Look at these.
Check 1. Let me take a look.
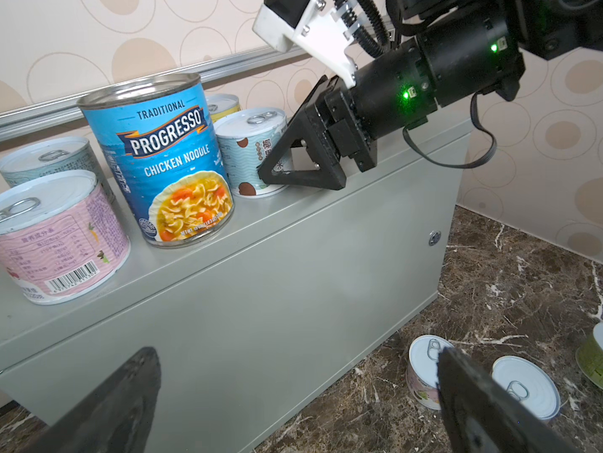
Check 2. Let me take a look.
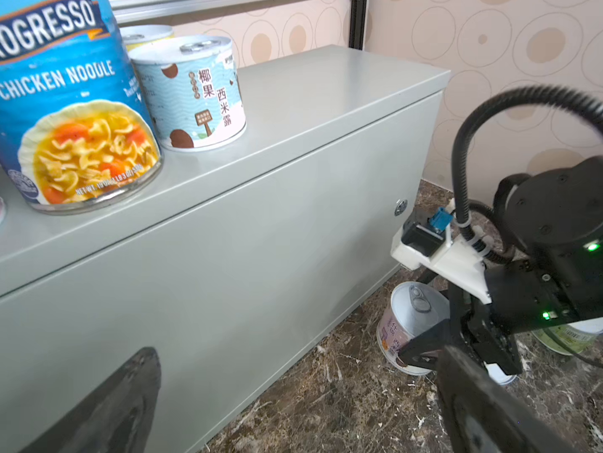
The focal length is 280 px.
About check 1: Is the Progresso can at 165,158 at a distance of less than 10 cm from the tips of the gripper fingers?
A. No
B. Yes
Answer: A. No
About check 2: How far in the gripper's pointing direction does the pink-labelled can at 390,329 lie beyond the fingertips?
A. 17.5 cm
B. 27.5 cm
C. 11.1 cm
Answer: A. 17.5 cm
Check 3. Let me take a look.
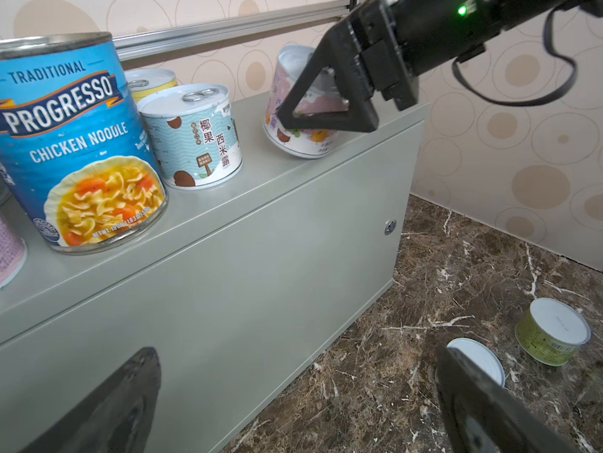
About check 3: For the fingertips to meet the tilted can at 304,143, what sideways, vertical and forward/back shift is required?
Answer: right: 0.7 cm / up: 1.8 cm / forward: 18.4 cm
